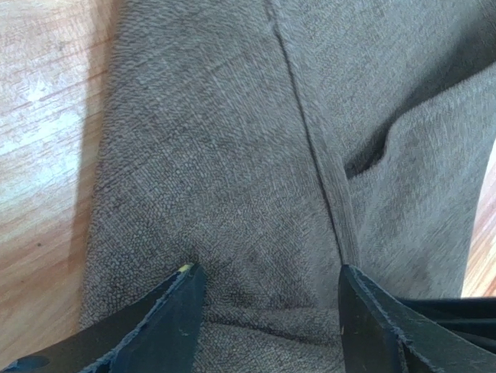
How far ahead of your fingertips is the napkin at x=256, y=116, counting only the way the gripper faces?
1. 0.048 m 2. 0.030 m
1.
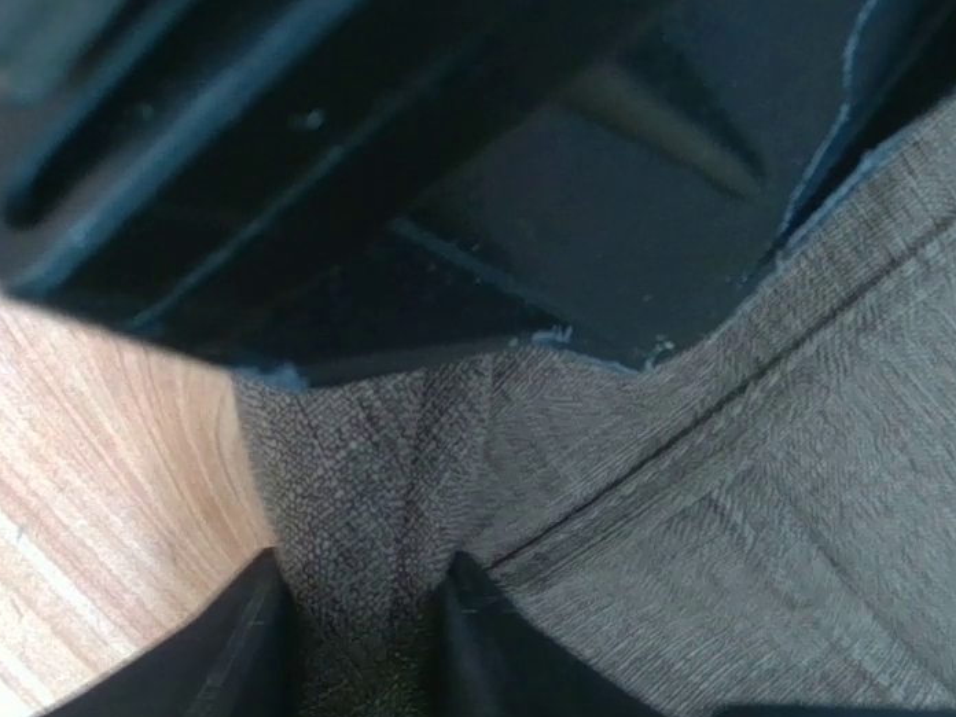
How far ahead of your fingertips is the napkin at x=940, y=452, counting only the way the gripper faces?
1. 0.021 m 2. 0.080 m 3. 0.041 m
1.
